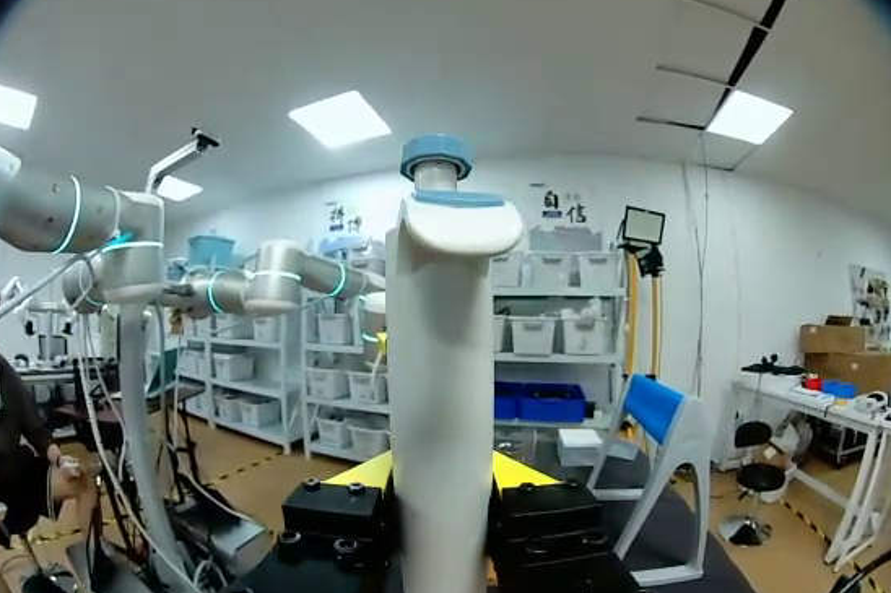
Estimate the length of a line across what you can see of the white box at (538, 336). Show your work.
Actual size ≈ 25.1 cm
Edges: (512, 336), (553, 336)
Size in pixels = 553 - 512 = 41 px
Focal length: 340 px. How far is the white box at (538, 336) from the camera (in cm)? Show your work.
Distance = focal length × actual size / size in pixels = 340 × 25.1 / 41 = 208.1 cm
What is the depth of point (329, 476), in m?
2.279
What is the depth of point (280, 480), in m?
2.103
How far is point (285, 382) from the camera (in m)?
2.612
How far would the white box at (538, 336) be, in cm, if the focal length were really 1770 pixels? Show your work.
Distance = focal length × actual size / size in pixels = 1770 × 25.1 / 41 = 1083.6 cm
